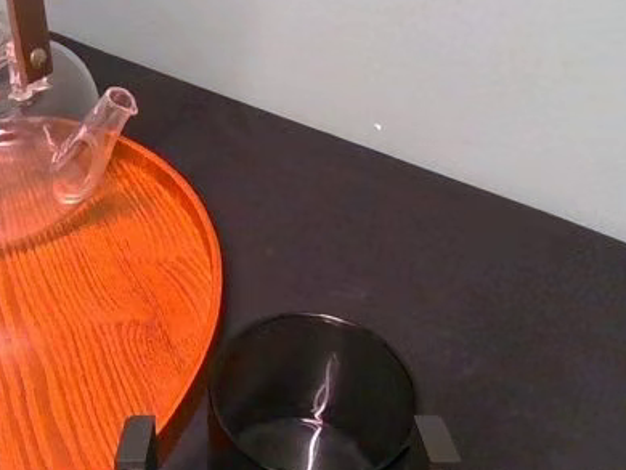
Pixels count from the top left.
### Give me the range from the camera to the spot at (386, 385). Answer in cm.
22.6

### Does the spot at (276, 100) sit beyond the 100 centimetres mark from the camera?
No.

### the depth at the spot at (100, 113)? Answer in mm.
283

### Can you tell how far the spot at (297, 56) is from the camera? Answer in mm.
447

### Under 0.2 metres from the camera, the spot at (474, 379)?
No.

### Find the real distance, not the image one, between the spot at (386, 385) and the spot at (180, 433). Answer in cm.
8.3

